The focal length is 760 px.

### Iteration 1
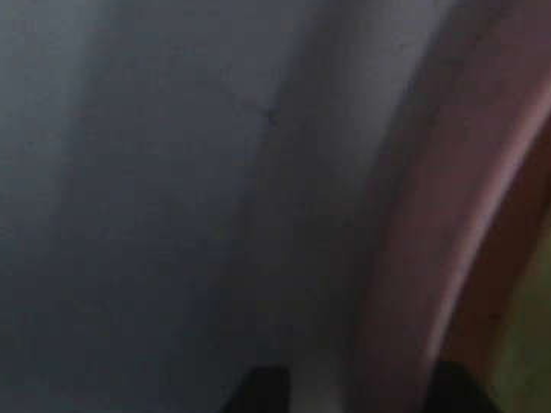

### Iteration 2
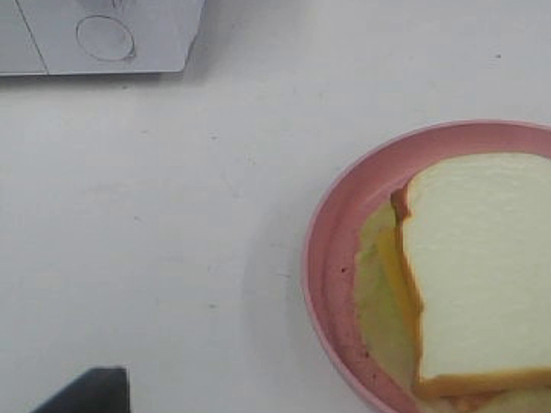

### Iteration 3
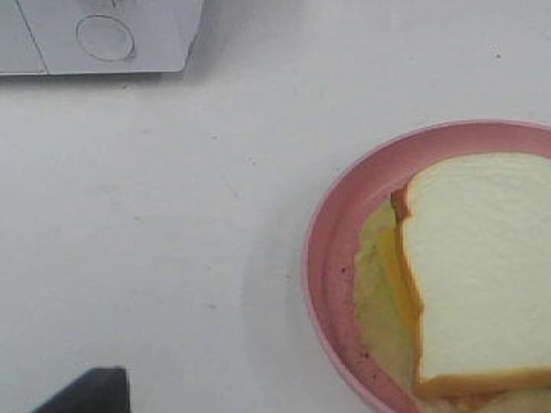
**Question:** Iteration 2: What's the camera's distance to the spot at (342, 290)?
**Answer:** 41.1cm

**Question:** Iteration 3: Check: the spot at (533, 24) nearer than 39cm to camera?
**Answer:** No

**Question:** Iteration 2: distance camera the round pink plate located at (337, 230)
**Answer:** 43.0cm

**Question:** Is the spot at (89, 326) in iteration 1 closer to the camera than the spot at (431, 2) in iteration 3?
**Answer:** Yes

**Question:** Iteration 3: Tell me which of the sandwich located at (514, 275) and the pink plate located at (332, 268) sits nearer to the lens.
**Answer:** The sandwich

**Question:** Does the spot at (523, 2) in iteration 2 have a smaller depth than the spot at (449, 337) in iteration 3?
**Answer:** No

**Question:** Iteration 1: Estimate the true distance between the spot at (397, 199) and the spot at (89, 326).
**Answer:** 5.1cm

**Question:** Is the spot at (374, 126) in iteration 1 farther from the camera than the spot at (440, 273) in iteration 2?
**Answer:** No

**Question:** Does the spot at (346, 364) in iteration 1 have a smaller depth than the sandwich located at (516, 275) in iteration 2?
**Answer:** Yes

